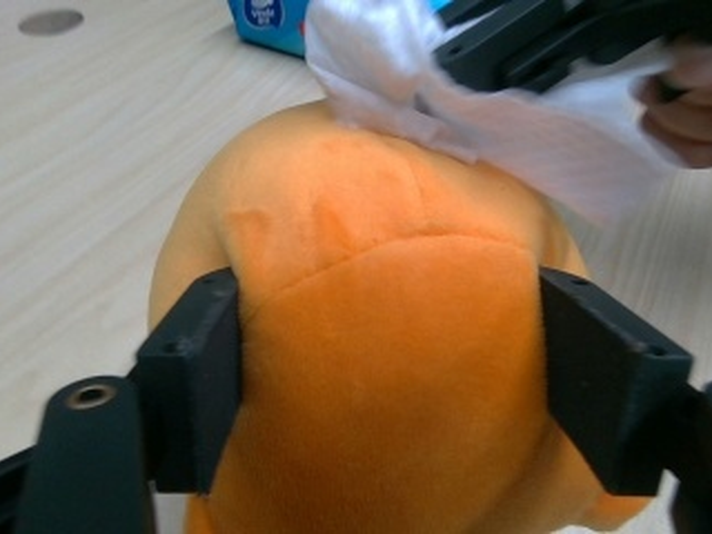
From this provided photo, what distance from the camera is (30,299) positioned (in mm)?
211

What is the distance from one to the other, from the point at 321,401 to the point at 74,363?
15.4 centimetres

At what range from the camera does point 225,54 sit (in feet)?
1.166

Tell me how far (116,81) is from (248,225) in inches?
11.92

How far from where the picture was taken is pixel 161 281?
0.111 m

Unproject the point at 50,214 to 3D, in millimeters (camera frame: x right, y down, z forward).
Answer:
(-158, -27, 245)

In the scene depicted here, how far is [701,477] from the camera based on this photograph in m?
0.062

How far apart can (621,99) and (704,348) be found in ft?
0.473

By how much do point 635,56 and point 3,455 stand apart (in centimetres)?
23.3

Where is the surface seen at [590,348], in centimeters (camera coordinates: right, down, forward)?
(3.7, 1.3, 7.8)

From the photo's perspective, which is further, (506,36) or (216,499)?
(506,36)

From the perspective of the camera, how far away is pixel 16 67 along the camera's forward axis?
0.338 metres

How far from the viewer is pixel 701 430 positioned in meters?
0.063

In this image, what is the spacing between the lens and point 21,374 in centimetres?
18.7

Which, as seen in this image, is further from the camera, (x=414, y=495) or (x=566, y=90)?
(x=566, y=90)

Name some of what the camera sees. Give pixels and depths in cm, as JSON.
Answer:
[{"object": "wipe", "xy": [497, 123], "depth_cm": 11.5}, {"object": "plush", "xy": [363, 223], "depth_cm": 8.6}]

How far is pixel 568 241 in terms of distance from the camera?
120 millimetres

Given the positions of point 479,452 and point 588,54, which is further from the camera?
point 588,54
